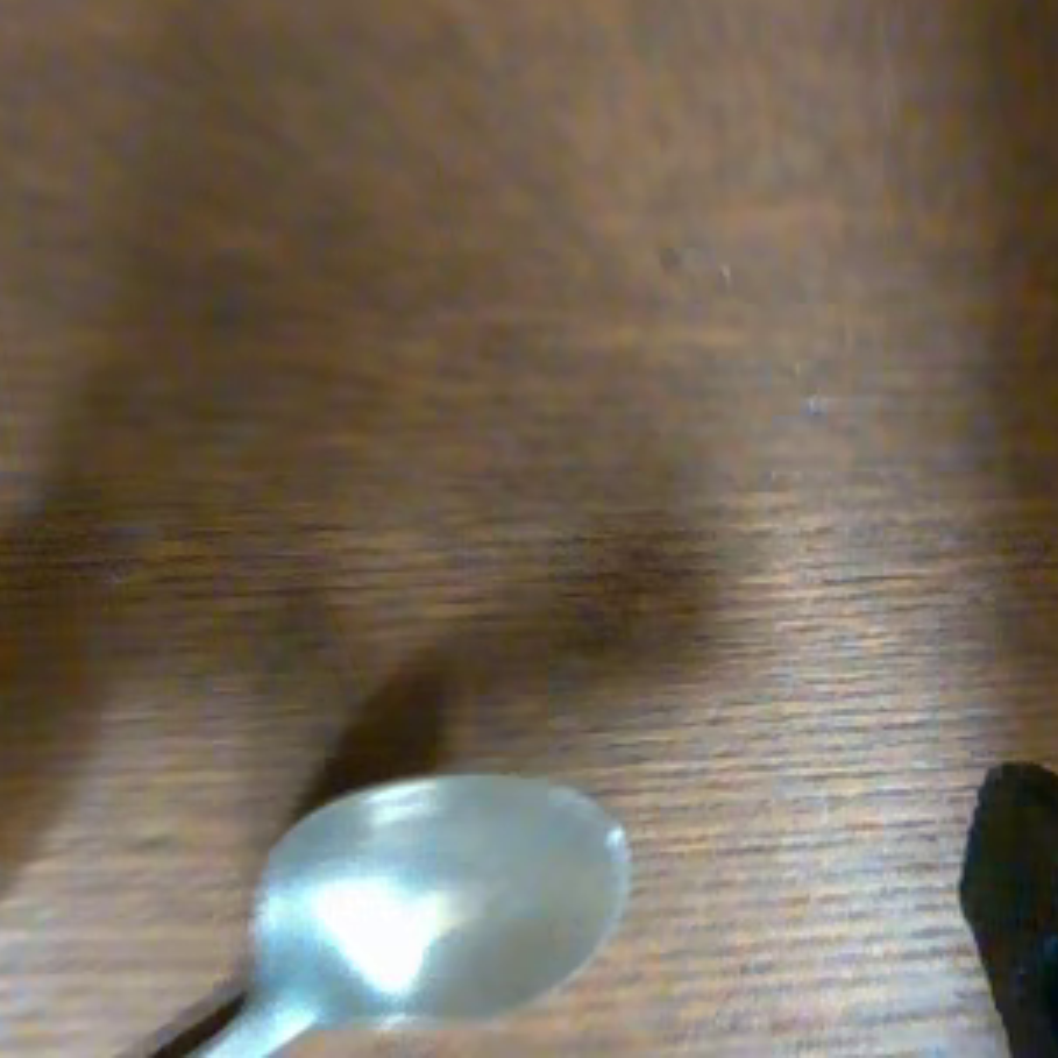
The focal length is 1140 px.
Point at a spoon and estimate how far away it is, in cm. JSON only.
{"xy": [448, 885], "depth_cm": 10.7}
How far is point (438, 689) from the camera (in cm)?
11.4
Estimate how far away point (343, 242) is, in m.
0.11
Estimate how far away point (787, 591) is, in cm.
11.5
